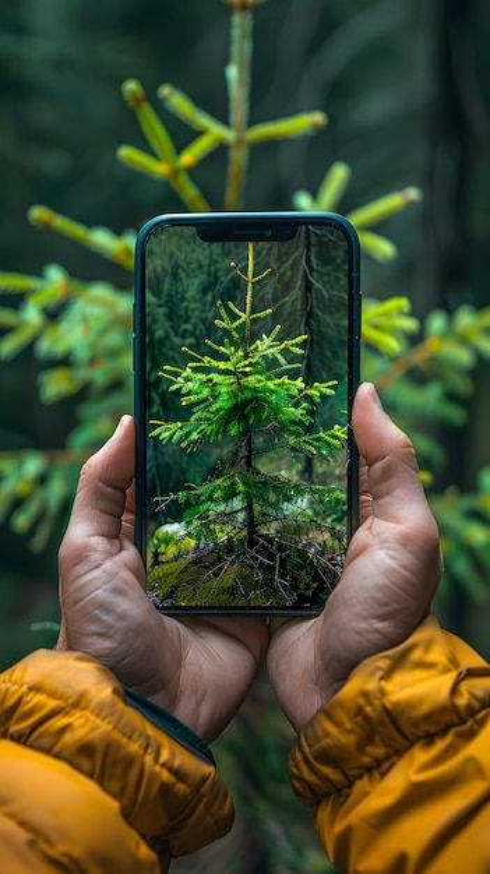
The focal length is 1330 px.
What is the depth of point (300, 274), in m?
0.488
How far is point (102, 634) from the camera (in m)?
0.457
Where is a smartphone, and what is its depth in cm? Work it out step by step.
Location: (246, 408)
Edges: (240, 612), (249, 212)
Span in the image = √((249 - 240)² + (612 - 212)²) = 400 px
True span ≈ 14.5 cm
Distance from the camera = focal length · true span / span in the image = 1330 · 14.5 / 400 = 48.2 cm
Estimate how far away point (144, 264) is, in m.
0.490
